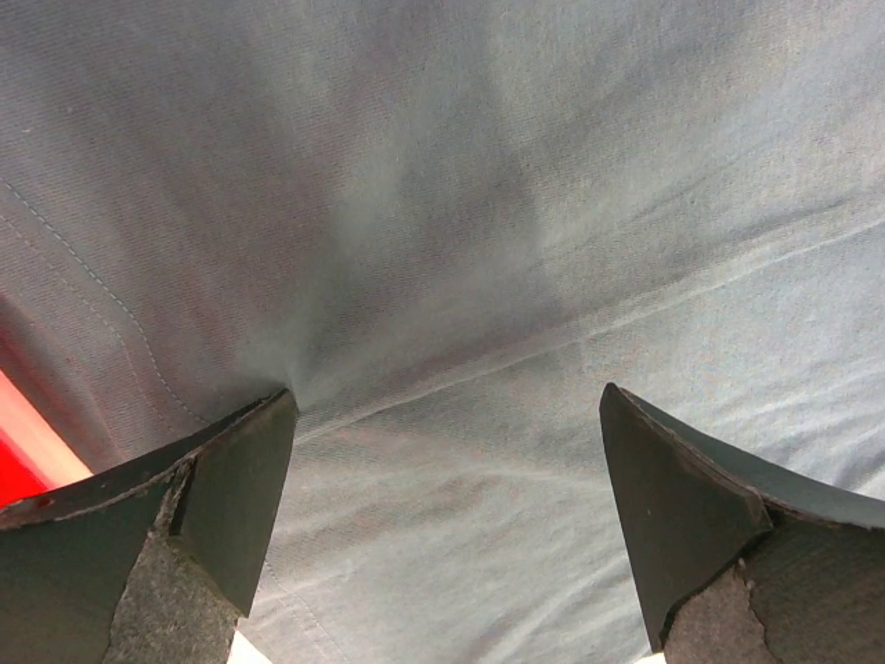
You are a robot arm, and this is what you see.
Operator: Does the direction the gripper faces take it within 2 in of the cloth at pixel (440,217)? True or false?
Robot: True.
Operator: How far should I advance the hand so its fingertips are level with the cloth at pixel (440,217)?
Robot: ~2.9 cm.
